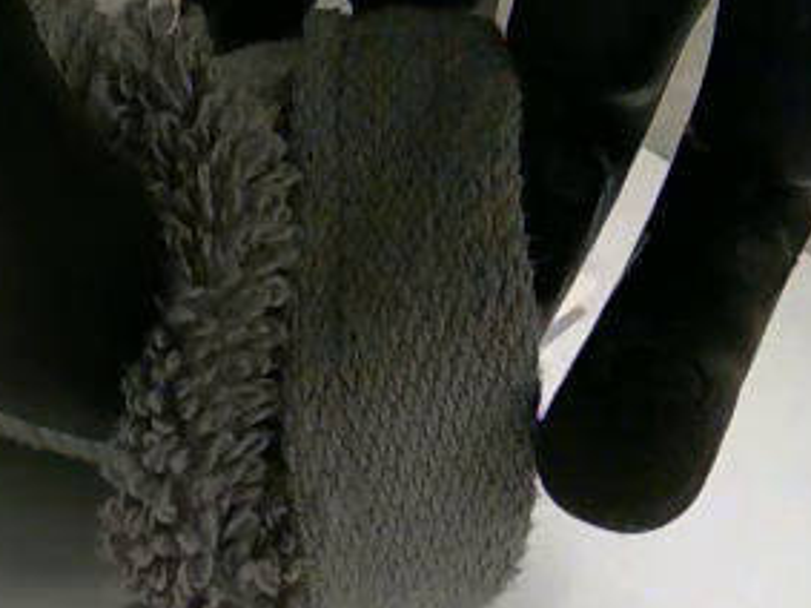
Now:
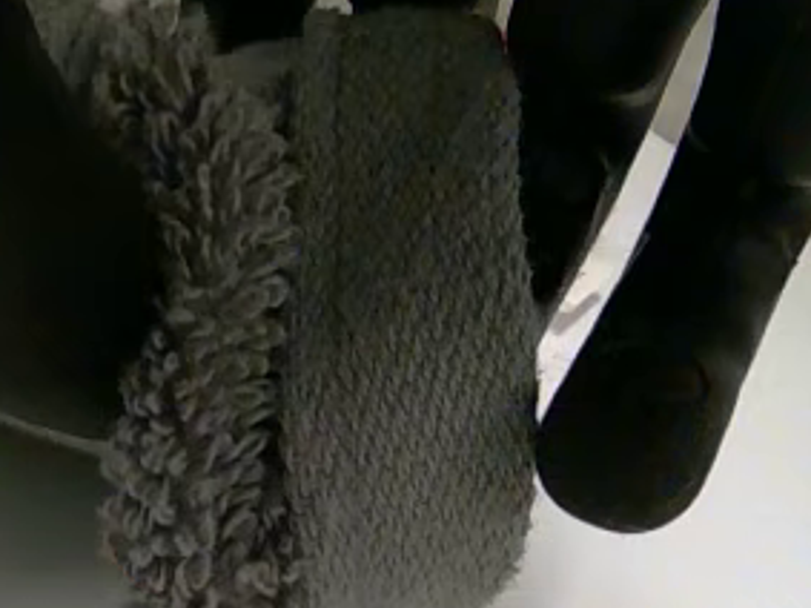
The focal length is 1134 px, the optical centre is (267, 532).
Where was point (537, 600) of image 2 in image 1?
[534, 606]
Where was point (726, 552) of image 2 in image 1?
[720, 561]
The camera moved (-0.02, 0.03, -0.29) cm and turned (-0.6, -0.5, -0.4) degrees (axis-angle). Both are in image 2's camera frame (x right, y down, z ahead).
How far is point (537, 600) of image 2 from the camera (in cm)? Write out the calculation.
Same point in image 1: (534, 606)
Lens distortion: small
With the camera's turn undone = (534, 606) rotated by (0.6, 0.5, 0.4) degrees = (544, 596)
Shift in x = 544 − 537 = 7 px, too small to triangulate
Estimated depth ≈ 19.5 cm
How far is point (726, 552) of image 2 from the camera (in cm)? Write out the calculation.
Same point in image 1: (720, 561)
Lens distortion: small
With the camera's turn undone = (720, 561) rotated by (0.6, 0.5, 0.4) degrees = (731, 552)
Shift in x = 731 − 726 = 5 px, too small to triangulate
Estimated depth ≈ 24.2 cm
